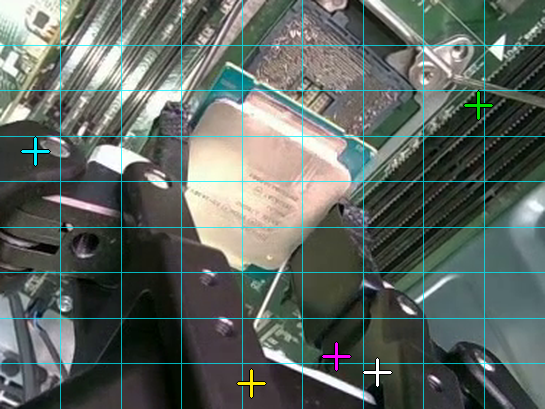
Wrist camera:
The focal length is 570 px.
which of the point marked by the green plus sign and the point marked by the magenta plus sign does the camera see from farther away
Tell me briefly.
Farther: the point marked by the green plus sign
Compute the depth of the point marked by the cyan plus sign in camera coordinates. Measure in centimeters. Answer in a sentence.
It's roughly 9.7cm from the lens.
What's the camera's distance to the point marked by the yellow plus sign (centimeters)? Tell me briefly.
Roughly 7.0cm from the viewpoint.
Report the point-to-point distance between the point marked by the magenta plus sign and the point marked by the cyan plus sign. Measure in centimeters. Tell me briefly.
Roughly 7.5cm.
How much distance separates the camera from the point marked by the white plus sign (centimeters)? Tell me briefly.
About 10.3cm.
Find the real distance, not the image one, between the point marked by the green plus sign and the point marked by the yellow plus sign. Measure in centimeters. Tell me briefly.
Straight line: 16.4cm.
